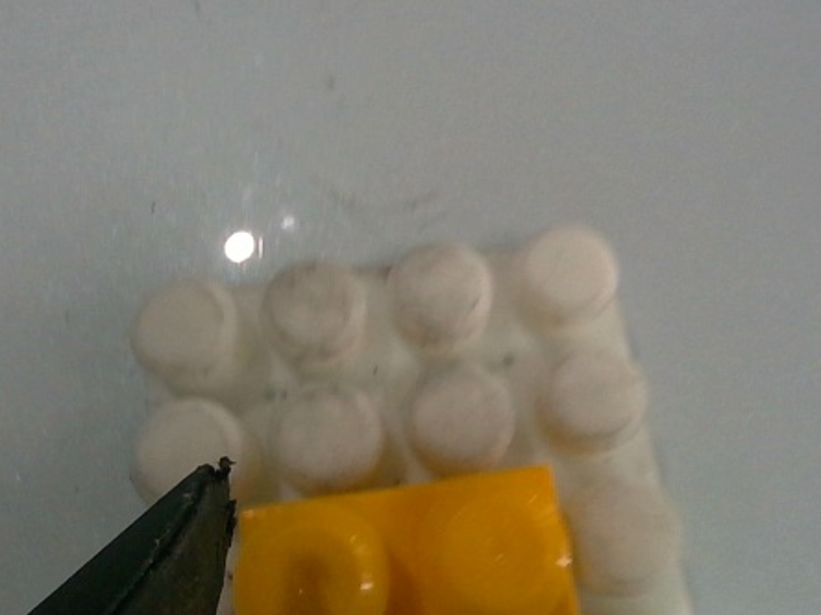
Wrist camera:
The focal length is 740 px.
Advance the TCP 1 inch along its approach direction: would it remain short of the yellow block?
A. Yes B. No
B. No

